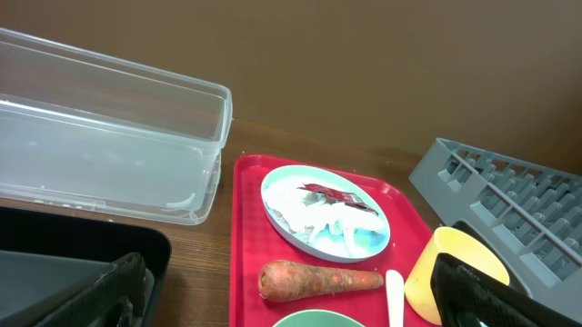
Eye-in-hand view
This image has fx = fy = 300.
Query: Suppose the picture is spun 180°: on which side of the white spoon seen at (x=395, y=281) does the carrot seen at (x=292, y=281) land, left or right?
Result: right
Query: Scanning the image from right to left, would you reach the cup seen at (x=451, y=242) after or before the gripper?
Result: before
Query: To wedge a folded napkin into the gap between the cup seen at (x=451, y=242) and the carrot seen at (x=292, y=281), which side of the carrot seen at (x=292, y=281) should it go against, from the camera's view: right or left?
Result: right
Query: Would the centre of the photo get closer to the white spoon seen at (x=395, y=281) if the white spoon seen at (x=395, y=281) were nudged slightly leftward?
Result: yes
